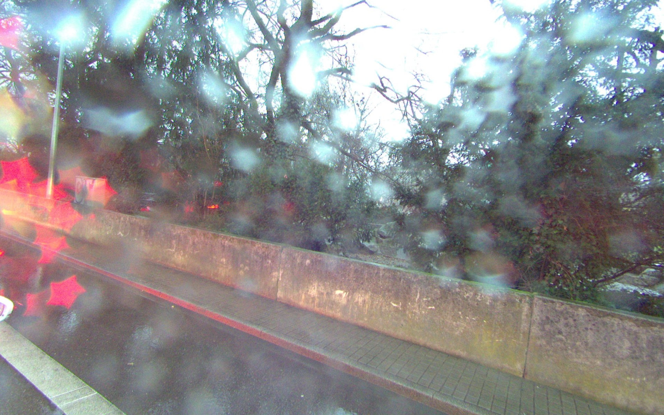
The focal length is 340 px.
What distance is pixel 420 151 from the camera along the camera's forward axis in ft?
19.1

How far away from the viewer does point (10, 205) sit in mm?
10853

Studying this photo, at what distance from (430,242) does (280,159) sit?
3879mm

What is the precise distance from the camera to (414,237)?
19.0ft

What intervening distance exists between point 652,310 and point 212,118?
1004cm

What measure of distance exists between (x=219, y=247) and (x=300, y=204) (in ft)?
5.10

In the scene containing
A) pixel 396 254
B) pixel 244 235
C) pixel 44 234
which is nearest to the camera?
pixel 244 235

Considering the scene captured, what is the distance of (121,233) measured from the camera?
24.3ft

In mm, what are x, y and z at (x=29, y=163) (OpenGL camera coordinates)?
(-12573, 2119, -14101)

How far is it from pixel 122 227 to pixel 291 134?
4.18 meters

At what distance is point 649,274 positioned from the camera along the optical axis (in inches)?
223

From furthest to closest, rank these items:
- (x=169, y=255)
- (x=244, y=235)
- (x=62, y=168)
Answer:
(x=62, y=168) → (x=244, y=235) → (x=169, y=255)

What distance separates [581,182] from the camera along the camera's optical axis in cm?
488

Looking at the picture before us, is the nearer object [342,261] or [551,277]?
[551,277]

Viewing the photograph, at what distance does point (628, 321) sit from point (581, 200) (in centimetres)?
175

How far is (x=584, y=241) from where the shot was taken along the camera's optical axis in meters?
5.00

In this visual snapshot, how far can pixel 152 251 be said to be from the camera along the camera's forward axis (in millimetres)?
6804

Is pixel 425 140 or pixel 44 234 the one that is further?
pixel 44 234

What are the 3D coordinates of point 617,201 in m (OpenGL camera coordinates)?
(3.87, 0.20, -4.65)

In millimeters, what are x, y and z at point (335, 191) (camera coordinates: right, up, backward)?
(46, 438, -6061)

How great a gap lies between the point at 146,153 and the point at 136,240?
367 cm

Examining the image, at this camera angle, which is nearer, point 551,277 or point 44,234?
point 551,277

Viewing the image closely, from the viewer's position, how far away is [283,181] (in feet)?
21.0
